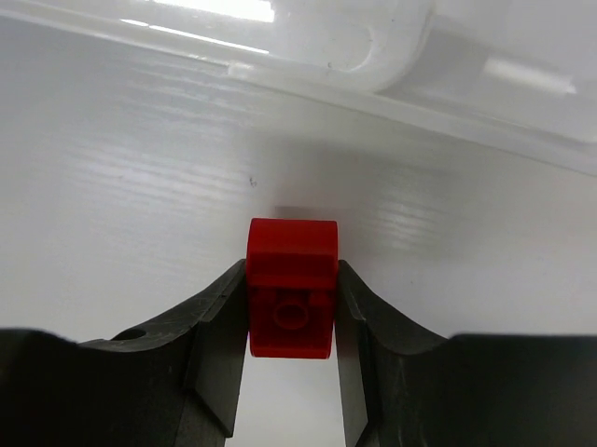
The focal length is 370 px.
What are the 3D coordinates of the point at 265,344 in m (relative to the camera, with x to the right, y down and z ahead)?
(-0.015, 0.046, 0.135)

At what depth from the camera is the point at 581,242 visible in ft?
0.500

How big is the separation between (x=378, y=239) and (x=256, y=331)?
0.062 metres

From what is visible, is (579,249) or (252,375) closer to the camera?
(579,249)

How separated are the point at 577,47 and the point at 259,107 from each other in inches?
4.19

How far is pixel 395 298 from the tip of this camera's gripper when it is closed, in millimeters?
54

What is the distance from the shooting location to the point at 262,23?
11.5 centimetres

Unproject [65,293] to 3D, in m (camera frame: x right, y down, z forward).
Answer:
(-0.114, 0.035, 0.172)

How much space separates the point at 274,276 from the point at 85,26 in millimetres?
103

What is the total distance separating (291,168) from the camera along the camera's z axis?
0.461 ft

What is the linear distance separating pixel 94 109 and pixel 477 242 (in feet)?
0.519

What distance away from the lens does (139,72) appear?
0.125 meters

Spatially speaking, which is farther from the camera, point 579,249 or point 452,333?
point 452,333

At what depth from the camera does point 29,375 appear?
0.034 meters

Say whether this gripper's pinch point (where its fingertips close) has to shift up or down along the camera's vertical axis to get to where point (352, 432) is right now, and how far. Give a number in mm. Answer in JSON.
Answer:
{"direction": "down", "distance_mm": 29}

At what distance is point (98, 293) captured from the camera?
0.171 m

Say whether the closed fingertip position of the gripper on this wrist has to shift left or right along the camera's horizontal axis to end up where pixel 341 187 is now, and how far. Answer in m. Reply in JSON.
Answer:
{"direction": "right", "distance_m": 0.020}

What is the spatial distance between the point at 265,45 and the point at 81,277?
132mm

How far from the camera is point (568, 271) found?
16.0 centimetres

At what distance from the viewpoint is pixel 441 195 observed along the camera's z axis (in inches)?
5.67

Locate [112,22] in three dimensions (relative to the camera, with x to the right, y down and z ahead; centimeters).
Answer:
(-6.3, -6.4, 11.7)

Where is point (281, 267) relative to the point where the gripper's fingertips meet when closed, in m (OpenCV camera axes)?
(-0.003, -0.003, -0.023)

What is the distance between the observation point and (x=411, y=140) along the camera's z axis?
0.440 ft

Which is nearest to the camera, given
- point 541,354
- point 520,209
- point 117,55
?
point 541,354

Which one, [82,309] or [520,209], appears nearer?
[520,209]

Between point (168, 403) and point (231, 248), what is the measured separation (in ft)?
0.324

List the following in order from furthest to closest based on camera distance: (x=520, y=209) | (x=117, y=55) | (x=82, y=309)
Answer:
(x=82, y=309)
(x=520, y=209)
(x=117, y=55)
